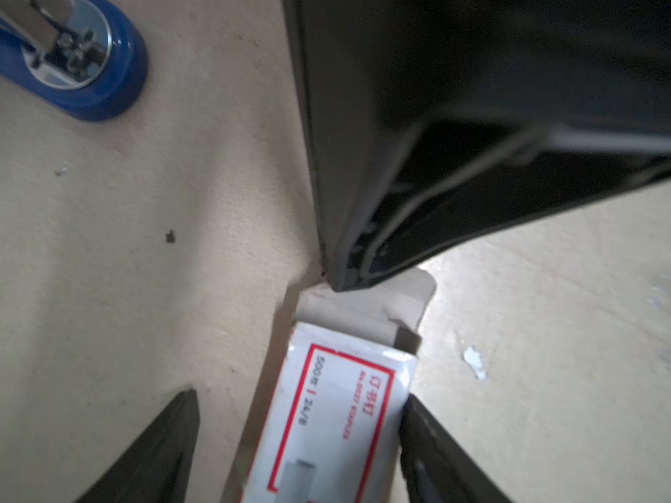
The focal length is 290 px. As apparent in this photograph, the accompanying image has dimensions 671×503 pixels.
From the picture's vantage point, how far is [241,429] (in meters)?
0.096

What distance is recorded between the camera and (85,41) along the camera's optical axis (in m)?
0.078

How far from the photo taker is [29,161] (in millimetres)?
84

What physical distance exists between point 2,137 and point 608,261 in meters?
0.209

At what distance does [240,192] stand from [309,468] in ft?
0.264

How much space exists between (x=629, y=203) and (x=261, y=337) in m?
0.131

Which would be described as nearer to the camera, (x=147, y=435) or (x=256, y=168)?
(x=147, y=435)

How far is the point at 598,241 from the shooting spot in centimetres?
11.1

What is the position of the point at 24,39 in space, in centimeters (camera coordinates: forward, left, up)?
(7.1, 9.2, 5.9)

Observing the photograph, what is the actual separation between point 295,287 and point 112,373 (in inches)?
2.64

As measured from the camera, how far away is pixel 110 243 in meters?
0.089

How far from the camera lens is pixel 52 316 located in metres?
0.087

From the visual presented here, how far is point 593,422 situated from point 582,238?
0.188 feet

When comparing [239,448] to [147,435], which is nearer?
[147,435]

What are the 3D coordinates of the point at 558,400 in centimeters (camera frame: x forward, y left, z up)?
(11.0, -7.3, -4.6)

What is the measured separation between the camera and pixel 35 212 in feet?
0.279

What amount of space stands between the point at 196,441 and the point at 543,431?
4.54 inches

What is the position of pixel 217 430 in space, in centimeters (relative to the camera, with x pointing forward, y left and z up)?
(9.5, 4.0, -5.6)

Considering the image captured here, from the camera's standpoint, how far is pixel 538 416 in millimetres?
110

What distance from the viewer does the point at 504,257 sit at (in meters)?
0.107

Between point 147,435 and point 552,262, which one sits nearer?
point 147,435
